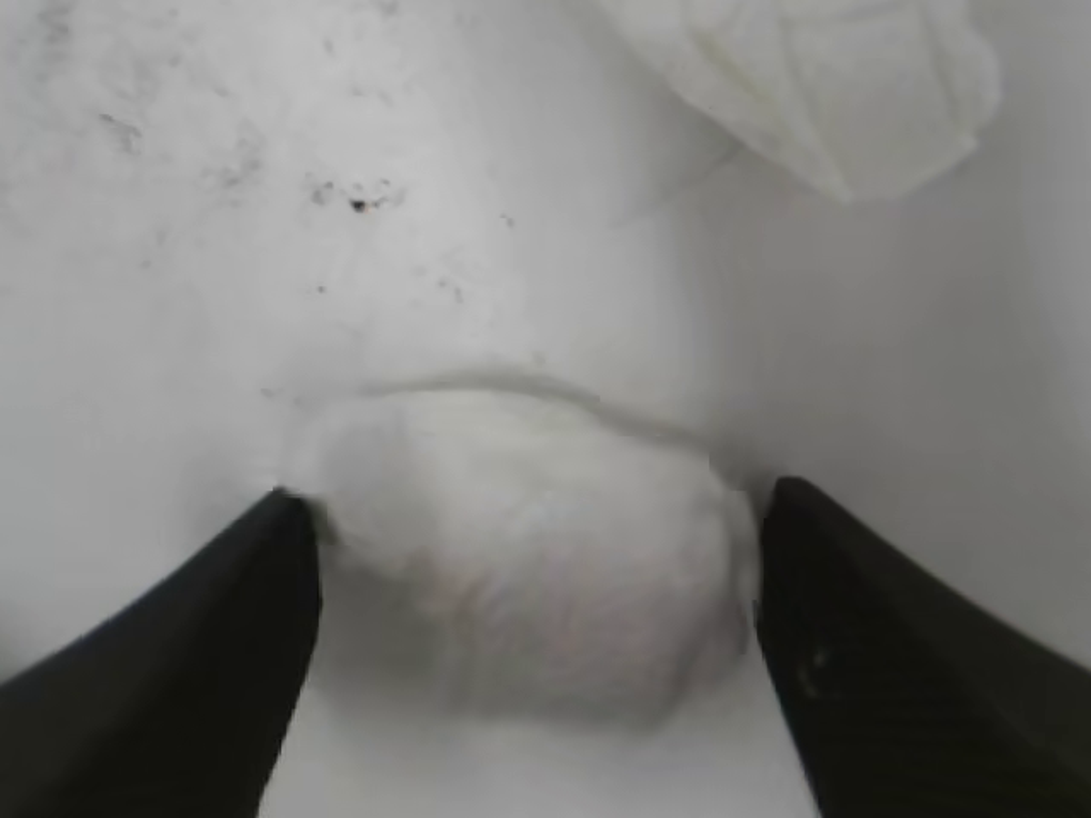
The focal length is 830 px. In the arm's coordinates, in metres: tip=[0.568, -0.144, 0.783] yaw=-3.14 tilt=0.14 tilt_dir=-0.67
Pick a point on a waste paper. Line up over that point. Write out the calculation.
Waste paper: at (537, 553)
Going straight down, the gripper lands at: (541, 553)
Error right in the image ≈ 0.001 m
Error up in the image ≈ 0.006 m
Image right, in the arm's axes = (cos(yaw), sin(yaw)) = (cos(-3.14), sin(-3.14)) = (-1.000, -0.002)
Image up, in the arm's axes = (-sin(yaw), cos(yaw)) = (0.002, -1.000)
Move = error right × image right + error up × image up = 0.001 × (-1.000, -0.002) + 0.006 × (0.002, -1.000) = (-0.001, -0.006) m
Goal = tip + move = (0.568, -0.144) + (-0.001, -0.006) = (0.567, -0.150) m
Length of the move = √((-0.001)² + (-0.006)²) = 0.006 m
Lined up to begin with (within 0.02 m)? 0.006 < 0.02, so yes
